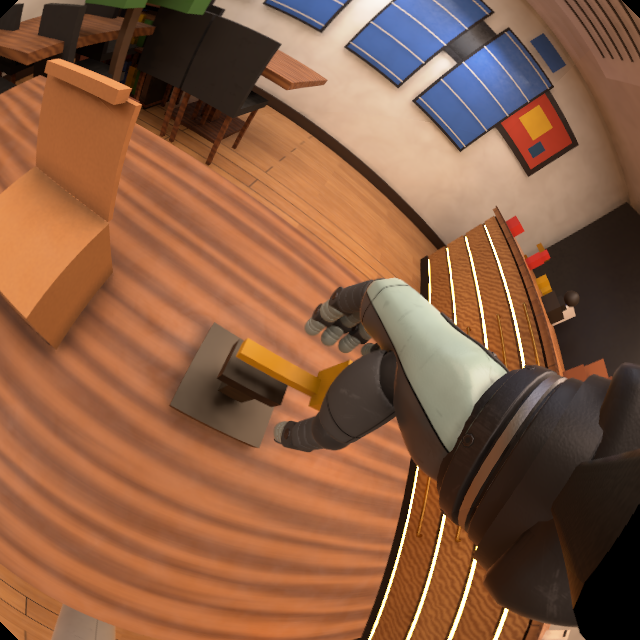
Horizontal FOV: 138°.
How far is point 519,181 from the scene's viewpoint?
2171 millimetres

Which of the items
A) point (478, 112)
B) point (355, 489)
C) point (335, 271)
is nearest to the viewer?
point (355, 489)

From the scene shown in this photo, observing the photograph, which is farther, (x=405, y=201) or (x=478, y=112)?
(x=405, y=201)

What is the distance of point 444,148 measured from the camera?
88.82 inches

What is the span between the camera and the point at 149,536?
0.663 feet

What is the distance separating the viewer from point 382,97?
6.607 ft

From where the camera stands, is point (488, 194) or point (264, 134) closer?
point (264, 134)

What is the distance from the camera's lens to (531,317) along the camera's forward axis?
129.5cm

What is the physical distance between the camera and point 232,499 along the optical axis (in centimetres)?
28.9

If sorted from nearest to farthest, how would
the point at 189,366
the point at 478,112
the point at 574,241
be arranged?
the point at 189,366
the point at 478,112
the point at 574,241

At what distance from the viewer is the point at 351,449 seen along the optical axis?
43.2cm

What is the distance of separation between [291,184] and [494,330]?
1.855 m

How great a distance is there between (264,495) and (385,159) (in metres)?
3.195

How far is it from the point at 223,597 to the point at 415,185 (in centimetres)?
345.4

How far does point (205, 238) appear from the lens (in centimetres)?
41.6

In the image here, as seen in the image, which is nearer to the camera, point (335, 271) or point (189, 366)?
point (189, 366)

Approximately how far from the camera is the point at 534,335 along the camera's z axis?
1.223m

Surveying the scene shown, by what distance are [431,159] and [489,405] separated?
3.212 m

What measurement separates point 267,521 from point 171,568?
16.0cm

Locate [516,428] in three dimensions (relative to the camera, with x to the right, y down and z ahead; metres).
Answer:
(0.047, 0.026, 0.047)

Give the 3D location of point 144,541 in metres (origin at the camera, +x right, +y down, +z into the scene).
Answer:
(-0.219, 0.276, 0.195)

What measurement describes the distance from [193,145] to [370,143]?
76.08 inches

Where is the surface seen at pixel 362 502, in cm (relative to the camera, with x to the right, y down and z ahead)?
(7.7, 33.2, 39.9)
